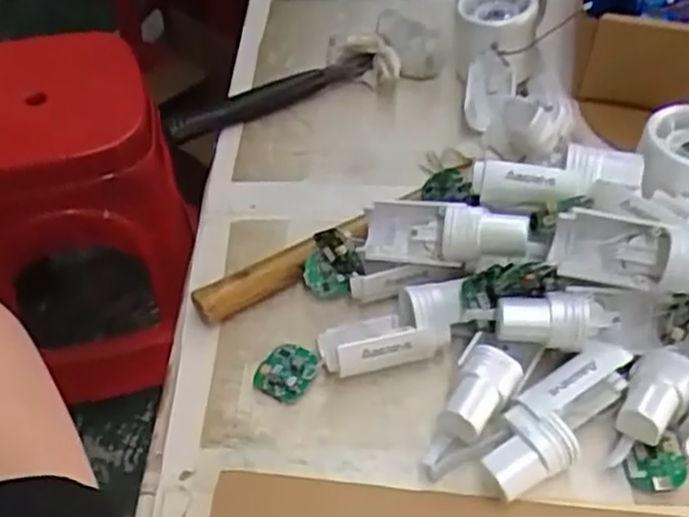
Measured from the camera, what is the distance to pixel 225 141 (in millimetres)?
529

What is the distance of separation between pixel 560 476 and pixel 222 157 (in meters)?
0.309

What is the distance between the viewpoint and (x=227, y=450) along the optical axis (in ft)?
1.219

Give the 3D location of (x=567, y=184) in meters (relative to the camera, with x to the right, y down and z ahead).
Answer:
(0.126, -0.041, 0.423)

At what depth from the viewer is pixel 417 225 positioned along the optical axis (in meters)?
0.416

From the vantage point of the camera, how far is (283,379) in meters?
0.394

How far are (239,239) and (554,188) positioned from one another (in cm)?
19.6

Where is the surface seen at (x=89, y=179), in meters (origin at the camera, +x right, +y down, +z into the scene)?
(-0.314, -0.097, 0.920)

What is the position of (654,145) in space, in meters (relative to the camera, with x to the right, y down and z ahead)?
(0.185, -0.067, 0.450)

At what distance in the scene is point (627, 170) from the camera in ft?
1.386

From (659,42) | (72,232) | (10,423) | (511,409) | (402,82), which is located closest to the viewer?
(10,423)

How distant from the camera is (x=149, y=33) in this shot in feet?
5.832

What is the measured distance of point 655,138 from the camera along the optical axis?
45.7 cm

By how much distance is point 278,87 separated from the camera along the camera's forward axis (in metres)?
0.555

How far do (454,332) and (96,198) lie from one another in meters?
0.651

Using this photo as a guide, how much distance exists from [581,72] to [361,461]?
343 mm

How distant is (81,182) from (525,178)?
66.2 centimetres

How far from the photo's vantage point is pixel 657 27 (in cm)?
51.2

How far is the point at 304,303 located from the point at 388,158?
0.461 ft

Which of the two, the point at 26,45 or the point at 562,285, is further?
the point at 26,45

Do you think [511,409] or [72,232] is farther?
[72,232]

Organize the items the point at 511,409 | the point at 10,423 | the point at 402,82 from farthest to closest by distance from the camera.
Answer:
the point at 402,82
the point at 511,409
the point at 10,423

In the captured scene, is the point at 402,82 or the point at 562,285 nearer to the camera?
the point at 562,285
